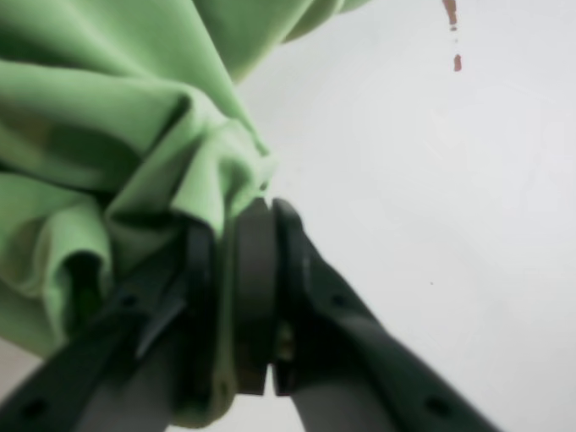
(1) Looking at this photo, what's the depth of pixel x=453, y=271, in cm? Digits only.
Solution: 17.1
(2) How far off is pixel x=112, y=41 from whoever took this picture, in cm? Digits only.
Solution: 12.4
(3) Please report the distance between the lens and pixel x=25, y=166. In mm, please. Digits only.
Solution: 124
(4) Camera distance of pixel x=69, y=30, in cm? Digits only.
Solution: 11.8
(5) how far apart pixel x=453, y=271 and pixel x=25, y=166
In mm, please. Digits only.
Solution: 145
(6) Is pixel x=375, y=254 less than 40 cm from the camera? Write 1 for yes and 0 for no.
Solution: 1
